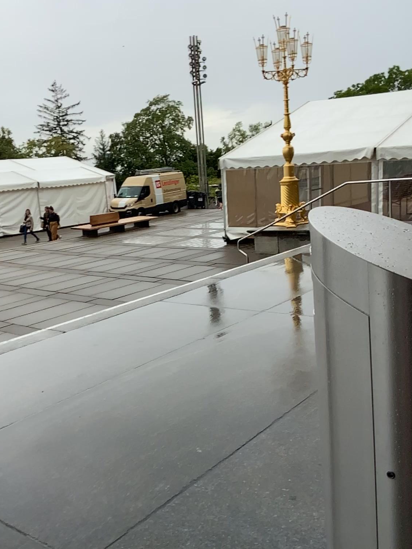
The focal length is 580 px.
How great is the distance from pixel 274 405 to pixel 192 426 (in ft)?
1.74

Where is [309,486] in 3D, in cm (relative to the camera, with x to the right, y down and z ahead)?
(46, 94, 258)

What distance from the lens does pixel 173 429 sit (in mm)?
3253

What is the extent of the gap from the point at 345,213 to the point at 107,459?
1865 mm

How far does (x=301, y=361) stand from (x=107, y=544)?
86.1 inches

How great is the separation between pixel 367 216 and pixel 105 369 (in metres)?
2.78

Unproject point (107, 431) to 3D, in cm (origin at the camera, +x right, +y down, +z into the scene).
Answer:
(-55, 89, 327)

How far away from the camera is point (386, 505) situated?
1562 millimetres

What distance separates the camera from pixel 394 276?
4.73 ft

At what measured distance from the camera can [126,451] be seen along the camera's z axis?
119 inches

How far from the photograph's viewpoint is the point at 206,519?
2404 millimetres

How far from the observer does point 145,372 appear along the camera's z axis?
4.11 metres

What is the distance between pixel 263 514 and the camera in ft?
7.91

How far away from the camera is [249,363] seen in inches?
164

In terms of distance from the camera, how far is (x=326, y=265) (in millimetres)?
1559

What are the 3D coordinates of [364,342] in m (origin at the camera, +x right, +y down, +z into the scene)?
(0.41, 0.17, 1.51)
